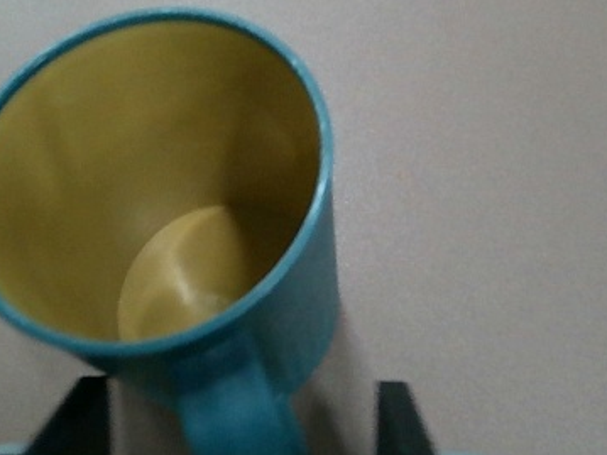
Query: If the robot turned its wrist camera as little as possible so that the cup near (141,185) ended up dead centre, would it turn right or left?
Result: Left.
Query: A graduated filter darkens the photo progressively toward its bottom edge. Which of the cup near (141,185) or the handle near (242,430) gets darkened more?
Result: The handle.
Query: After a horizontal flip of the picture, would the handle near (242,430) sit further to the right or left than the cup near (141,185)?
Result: Left.
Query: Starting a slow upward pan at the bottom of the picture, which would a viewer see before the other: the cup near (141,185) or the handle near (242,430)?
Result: The handle.
